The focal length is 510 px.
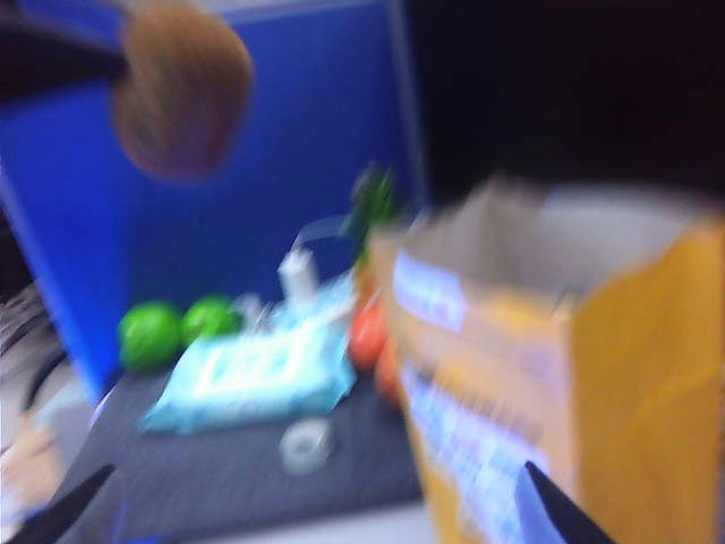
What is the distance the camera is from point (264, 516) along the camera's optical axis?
460 mm

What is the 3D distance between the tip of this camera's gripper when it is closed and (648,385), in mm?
173

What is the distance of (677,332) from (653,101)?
250 millimetres

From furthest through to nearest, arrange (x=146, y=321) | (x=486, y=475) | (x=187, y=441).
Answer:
(x=146, y=321) → (x=187, y=441) → (x=486, y=475)

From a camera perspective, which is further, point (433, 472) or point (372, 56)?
point (372, 56)

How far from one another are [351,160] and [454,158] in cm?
24.2

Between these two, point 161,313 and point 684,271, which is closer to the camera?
point 684,271

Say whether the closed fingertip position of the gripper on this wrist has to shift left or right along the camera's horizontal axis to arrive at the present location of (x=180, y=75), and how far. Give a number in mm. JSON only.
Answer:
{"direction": "left", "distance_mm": 62}

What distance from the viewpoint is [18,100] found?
0.208 meters

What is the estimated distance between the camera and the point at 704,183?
1.269 feet

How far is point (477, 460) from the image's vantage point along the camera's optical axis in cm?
26.7

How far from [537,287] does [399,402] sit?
0.261 meters

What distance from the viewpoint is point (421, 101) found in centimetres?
62.4

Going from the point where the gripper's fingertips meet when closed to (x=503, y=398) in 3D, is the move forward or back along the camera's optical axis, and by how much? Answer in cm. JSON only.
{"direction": "forward", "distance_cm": 13.0}

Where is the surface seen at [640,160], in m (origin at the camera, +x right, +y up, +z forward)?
(0.221, 0.089, 0.421)

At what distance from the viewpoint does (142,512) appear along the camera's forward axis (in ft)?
1.590

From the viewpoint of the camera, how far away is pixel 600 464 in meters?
0.214

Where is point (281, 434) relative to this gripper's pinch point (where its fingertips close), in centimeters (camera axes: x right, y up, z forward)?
(-8.4, -13.8, 45.4)

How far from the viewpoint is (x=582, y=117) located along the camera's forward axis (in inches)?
17.60

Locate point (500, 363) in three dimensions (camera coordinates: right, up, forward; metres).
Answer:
(0.055, -0.039, 0.217)

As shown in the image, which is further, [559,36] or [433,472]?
[559,36]

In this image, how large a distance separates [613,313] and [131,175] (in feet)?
2.157

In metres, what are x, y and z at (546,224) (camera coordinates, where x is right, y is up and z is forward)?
(0.100, 0.026, 0.292)

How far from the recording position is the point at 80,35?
0.642ft

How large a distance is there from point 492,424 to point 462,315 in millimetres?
59

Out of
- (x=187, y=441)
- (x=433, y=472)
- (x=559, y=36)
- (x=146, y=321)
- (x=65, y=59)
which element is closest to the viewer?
(x=65, y=59)

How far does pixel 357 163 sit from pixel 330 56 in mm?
161
